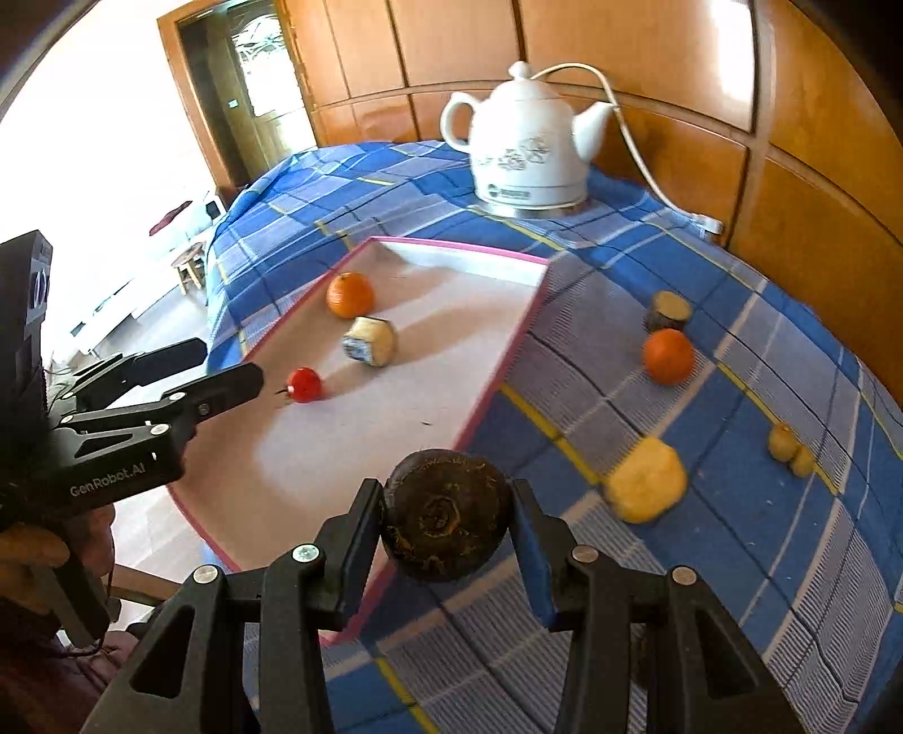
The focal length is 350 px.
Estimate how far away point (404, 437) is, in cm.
21.3
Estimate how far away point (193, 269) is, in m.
1.513
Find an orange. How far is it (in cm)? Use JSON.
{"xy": [669, 358], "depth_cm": 19.3}
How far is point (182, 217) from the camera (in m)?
1.432
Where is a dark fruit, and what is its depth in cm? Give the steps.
Location: (446, 503)
Opposite edges: (383, 502), (505, 532)
Apparent size = √((505 - 383)² + (532 - 502)²) = 126 px
Actual size ≈ 4.0 cm
Depth = focal length × actual size / apparent size = 350 × 4.0 / 126 = 11.1 cm
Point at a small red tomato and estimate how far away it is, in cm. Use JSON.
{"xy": [302, 385], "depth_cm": 22.6}
